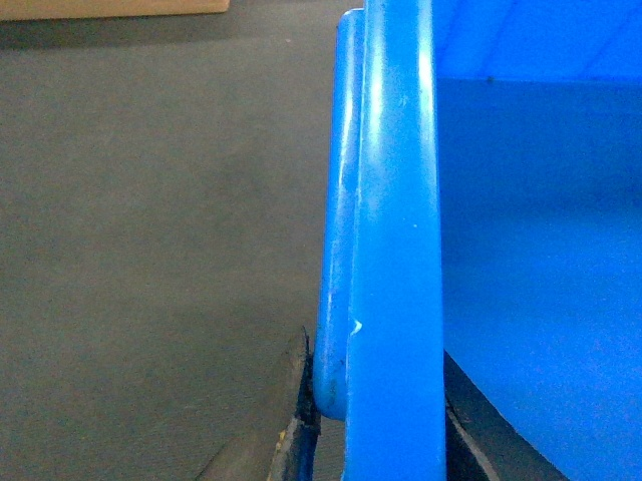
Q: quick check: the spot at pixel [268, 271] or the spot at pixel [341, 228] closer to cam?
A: the spot at pixel [341, 228]
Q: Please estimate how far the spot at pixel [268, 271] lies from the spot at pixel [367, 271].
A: 36.5 cm
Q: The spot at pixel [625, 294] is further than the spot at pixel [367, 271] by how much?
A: 16.7 cm
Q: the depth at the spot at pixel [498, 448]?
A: 6.7 cm
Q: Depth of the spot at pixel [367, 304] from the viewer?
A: 6.6 cm
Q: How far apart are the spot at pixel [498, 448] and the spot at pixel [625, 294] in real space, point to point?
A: 22.2 cm
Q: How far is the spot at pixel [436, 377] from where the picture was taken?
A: 6.4 cm
